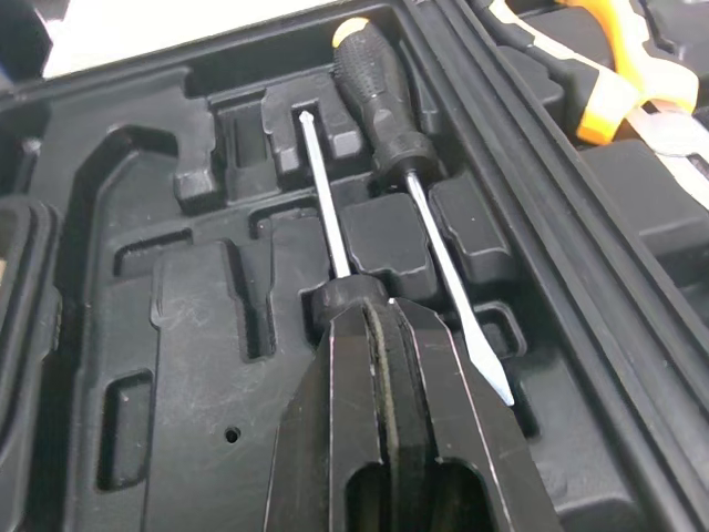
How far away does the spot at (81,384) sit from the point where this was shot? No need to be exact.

Roughly 12 cm.

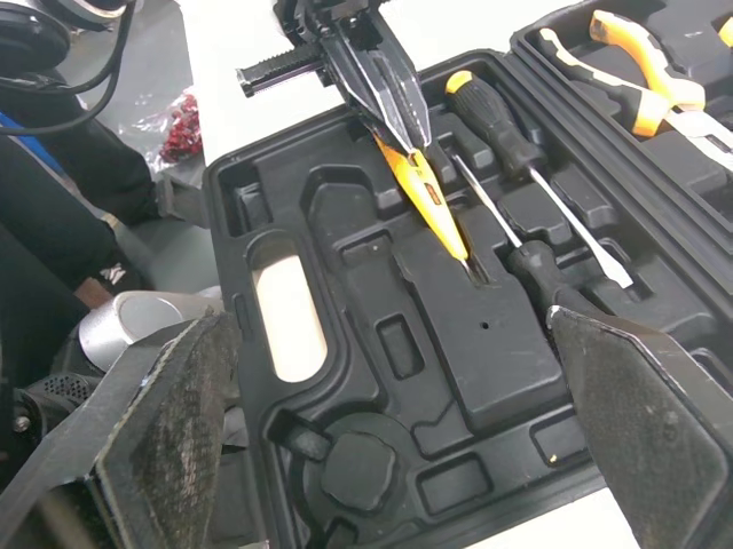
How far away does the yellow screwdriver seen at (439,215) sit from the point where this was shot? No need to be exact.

Roughly 21 cm.

